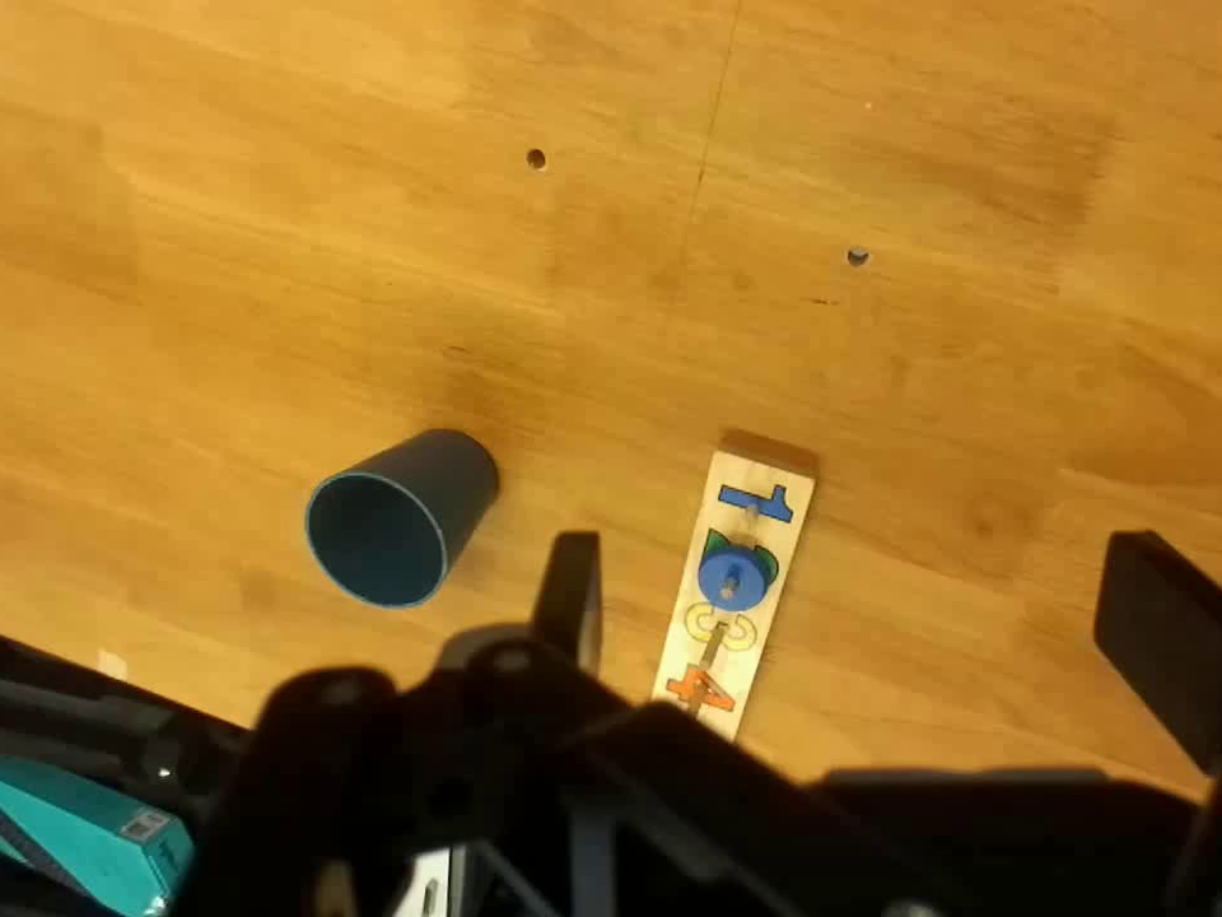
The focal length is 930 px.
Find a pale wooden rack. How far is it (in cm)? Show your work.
Location: (742, 662)
Endpoints: (683, 575), (777, 601)
Size in the image = sqrt((777 - 683)^2 + (601 - 575)^2) = 98 px
Real size ≈ 5.3 cm
Depth = focal length * real size / size in the image = 930 * 5.3 / 98 = 50.3 cm
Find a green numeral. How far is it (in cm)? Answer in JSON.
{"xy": [769, 563], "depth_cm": 48.8}
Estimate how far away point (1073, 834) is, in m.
0.088
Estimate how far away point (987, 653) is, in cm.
48.6
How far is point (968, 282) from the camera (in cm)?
41.4
